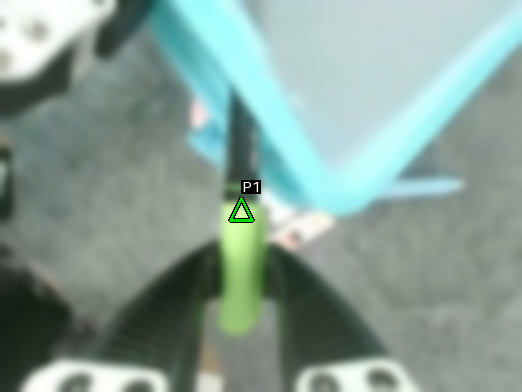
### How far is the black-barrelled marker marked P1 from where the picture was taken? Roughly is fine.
Its depth is about 5 inches.

